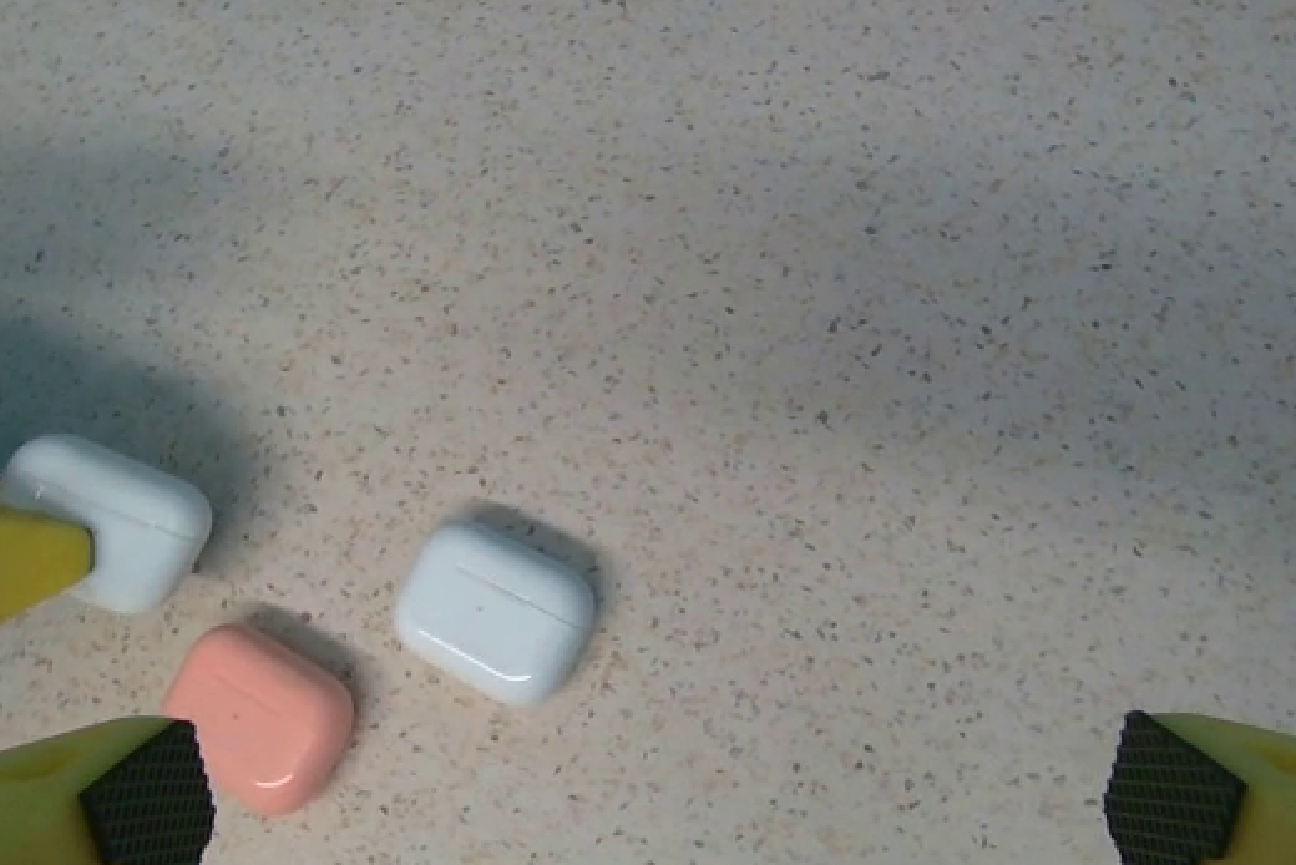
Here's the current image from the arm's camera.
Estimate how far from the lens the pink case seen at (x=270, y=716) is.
29.2 centimetres.

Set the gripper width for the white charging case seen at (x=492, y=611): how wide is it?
5.7 centimetres.

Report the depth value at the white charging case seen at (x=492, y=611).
28.9 centimetres.

